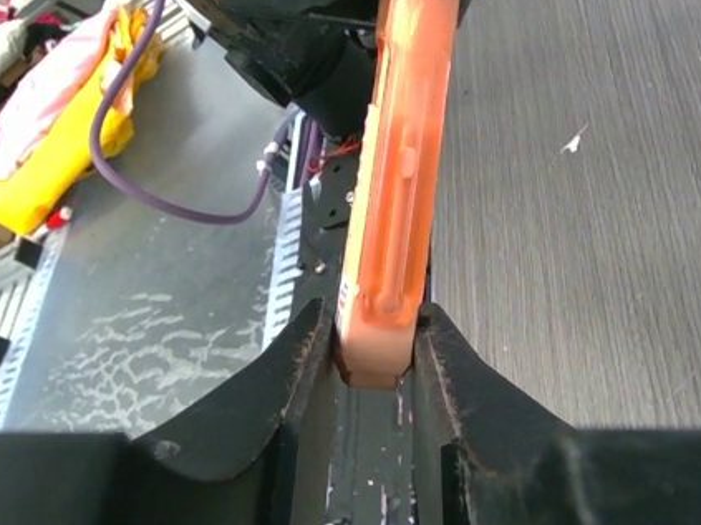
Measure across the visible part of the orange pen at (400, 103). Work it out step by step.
True size ≈ 1.1 cm
Edge pixels: (373, 100), (444, 109)
Apparent size = √((444 − 373)² + (109 − 100)²) = 72 px
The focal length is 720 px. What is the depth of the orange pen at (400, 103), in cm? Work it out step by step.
Depth = focal length × true size / apparent size = 720 × 1.1 / 72 = 11.0 cm
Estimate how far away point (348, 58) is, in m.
0.489
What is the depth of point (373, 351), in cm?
11.5
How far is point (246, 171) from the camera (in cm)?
62.2
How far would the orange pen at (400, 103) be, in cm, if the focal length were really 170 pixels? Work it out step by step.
Depth = focal length × true size / apparent size = 170 × 1.1 / 72 = 2.6 cm
